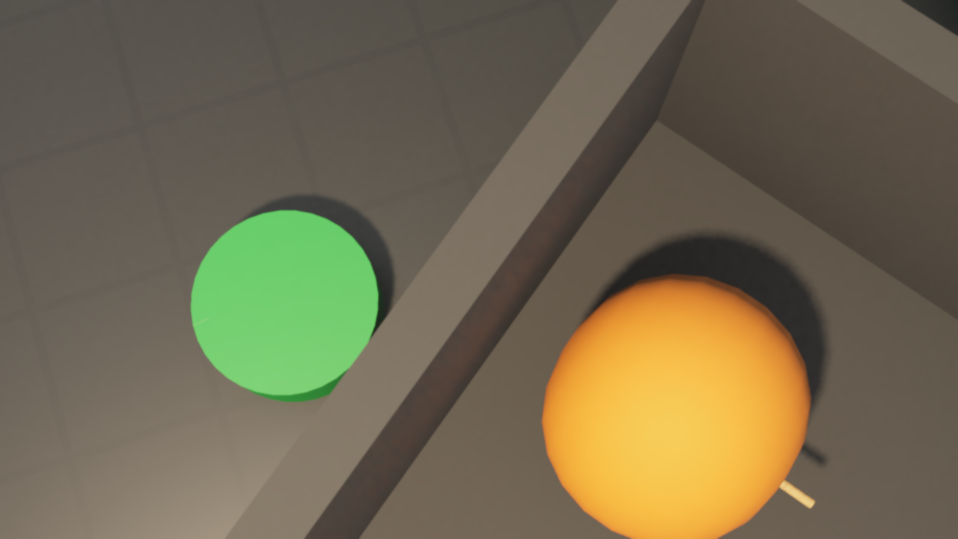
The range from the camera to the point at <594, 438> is 316 millimetres.
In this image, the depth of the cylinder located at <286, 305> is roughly 366 millimetres.
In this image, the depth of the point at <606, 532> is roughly 371 millimetres.
